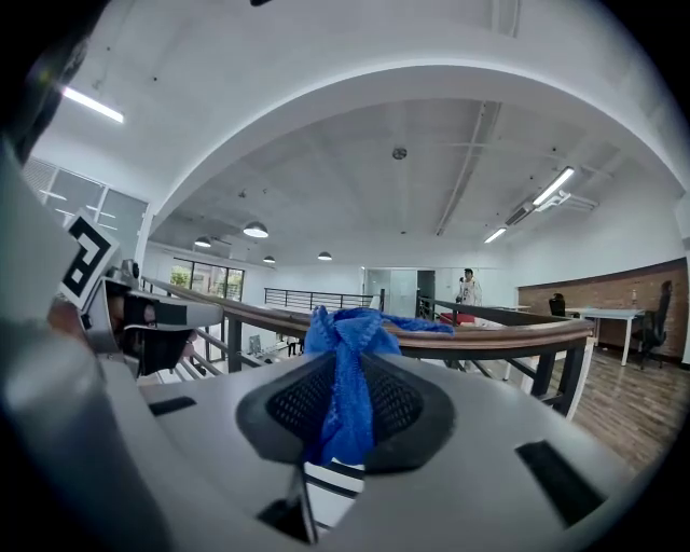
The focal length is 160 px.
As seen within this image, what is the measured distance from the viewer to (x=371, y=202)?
14.460ft

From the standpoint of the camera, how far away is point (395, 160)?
2.764 m

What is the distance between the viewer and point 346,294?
22.913ft

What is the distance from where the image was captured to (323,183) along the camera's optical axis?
3.689 metres

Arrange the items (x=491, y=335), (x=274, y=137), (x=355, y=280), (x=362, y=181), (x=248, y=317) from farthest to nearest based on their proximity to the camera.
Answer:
(x=355, y=280) → (x=362, y=181) → (x=274, y=137) → (x=248, y=317) → (x=491, y=335)

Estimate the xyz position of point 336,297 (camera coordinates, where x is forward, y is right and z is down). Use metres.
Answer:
(7.283, -0.449, 1.194)

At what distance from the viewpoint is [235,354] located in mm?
621

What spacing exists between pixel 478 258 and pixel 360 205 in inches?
190.87

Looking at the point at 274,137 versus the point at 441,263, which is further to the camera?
the point at 441,263

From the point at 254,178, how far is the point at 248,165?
459 millimetres

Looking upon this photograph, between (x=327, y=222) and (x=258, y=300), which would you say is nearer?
(x=327, y=222)

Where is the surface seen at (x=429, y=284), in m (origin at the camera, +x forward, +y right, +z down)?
(7.428, 4.055, 0.654)

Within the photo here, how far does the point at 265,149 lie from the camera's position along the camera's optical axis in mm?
2507

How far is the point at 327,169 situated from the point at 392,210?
246.6 centimetres

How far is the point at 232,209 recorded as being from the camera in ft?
15.012

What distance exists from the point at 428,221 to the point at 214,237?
24.649 ft

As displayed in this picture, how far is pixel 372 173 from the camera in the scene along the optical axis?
126.63 inches

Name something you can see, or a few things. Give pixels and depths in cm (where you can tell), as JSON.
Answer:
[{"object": "handrail", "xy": [491, 336], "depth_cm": 31.3}, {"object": "blue cloth", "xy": [346, 371]}]
